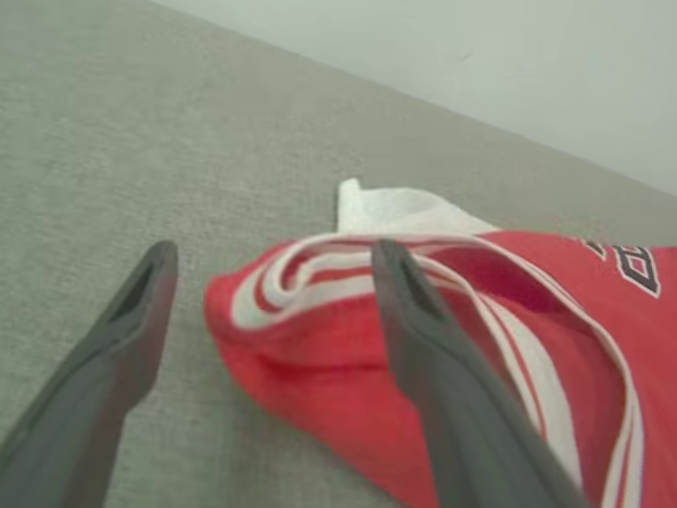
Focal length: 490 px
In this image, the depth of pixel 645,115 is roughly 23.7 in.
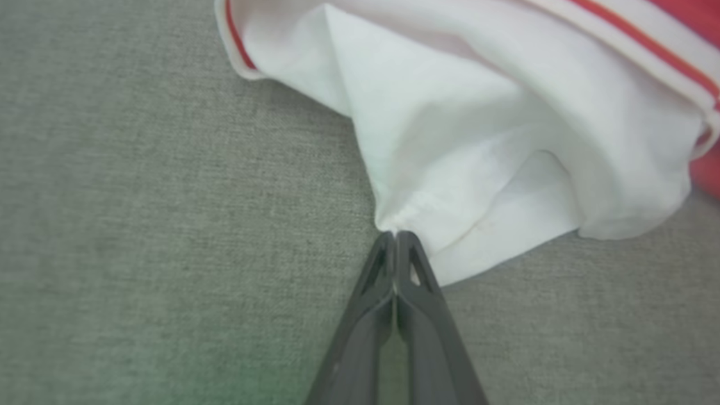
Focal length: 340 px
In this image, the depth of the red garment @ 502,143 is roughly 3.8 in.
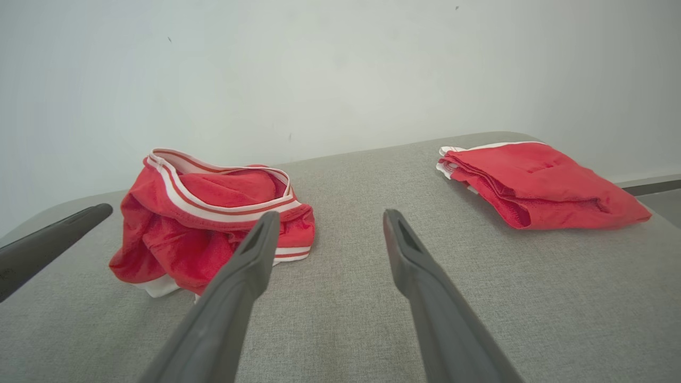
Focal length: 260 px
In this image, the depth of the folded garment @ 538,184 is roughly 9.9 in.
